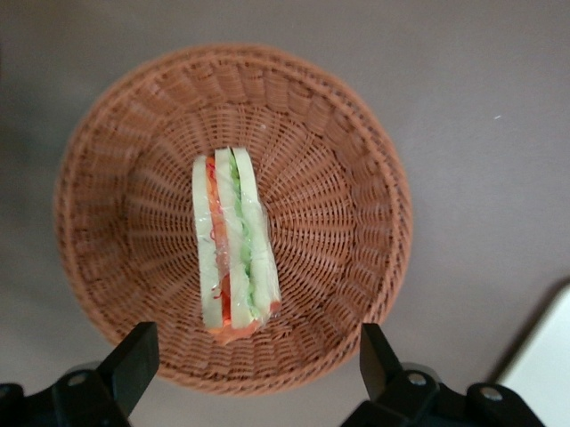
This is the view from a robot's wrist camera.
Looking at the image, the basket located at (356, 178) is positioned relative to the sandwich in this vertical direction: up.
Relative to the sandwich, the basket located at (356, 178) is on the right in the image.
